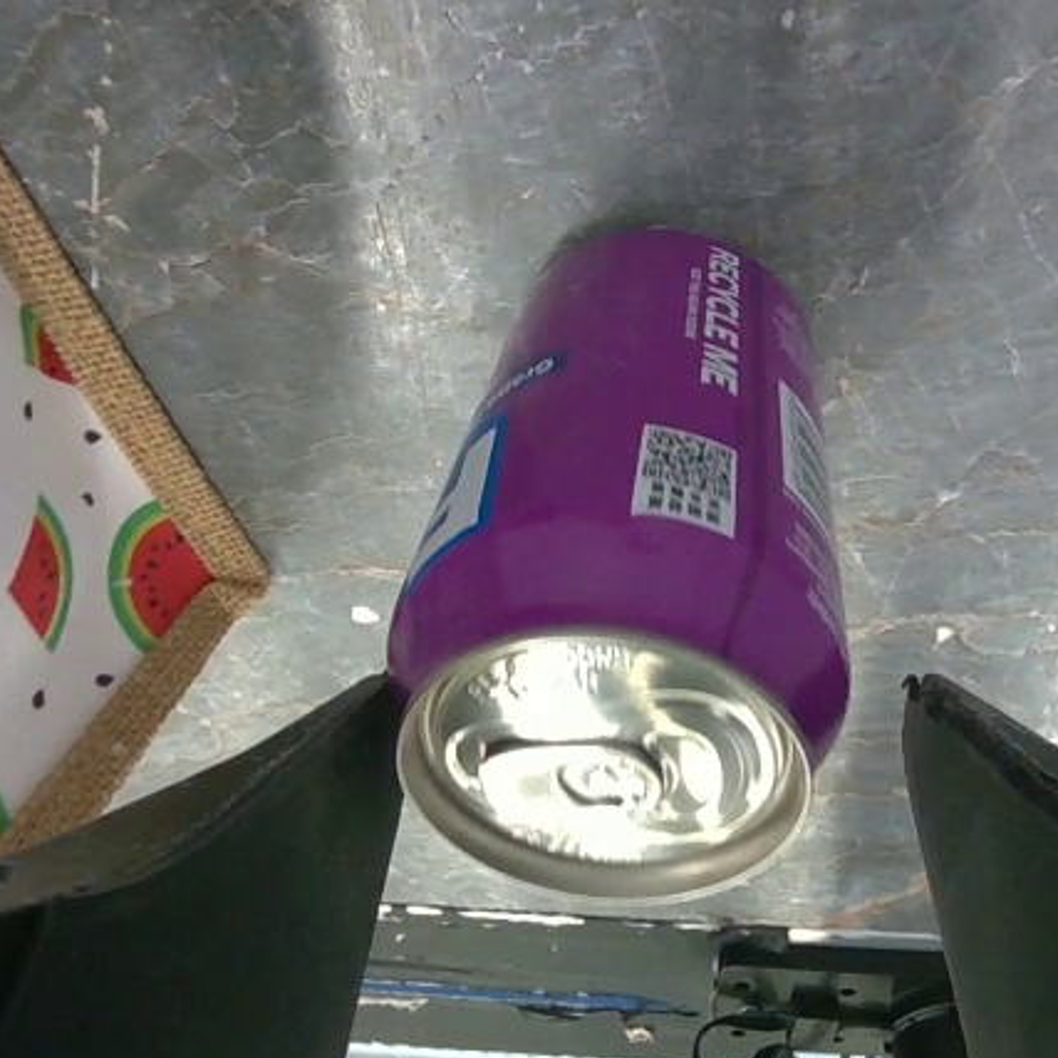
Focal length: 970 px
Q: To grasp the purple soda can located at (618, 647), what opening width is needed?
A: Looks like 0.058 m.
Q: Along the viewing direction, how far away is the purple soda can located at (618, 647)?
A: About 0.109 m from the camera.
